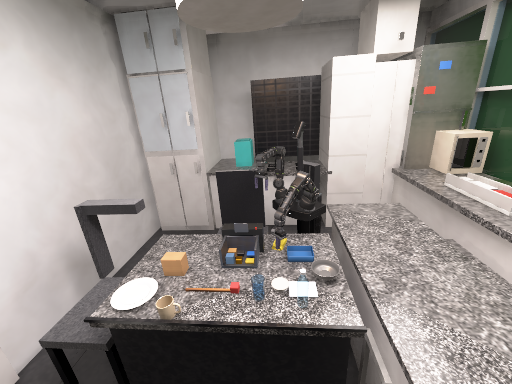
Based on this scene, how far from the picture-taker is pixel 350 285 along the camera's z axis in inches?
70.26

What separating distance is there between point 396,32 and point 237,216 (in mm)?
2837

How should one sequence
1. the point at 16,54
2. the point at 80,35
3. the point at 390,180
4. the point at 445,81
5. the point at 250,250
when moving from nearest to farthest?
the point at 250,250 < the point at 16,54 < the point at 80,35 < the point at 445,81 < the point at 390,180

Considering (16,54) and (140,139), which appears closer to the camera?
(16,54)

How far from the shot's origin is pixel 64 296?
7.116ft

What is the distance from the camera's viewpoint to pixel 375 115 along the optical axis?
9.694 ft

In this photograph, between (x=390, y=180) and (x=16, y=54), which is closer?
(x=16, y=54)

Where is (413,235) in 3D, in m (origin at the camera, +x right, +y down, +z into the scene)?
(1.180, 0.326, 1.738)

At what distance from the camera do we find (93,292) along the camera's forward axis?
182.8 cm

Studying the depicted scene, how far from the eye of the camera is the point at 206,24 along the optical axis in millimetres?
1247

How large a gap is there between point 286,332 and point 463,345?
28.90 inches

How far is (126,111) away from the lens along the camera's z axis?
10.250 ft

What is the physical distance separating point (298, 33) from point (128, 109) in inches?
113.67

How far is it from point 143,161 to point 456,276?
12.072 ft

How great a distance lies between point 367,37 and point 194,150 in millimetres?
2715

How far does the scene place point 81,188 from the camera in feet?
7.83

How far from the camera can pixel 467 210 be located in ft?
6.22

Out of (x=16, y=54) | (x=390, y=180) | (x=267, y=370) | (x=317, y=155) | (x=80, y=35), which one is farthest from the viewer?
(x=317, y=155)

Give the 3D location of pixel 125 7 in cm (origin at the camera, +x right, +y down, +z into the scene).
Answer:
(-153.1, -216.4, 272.1)

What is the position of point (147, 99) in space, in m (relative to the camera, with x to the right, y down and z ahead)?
(-1.433, -1.222, 3.064)

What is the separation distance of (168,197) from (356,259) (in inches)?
112.69

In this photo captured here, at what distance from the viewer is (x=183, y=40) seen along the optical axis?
2861 mm

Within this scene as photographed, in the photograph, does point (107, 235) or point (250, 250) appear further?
point (107, 235)
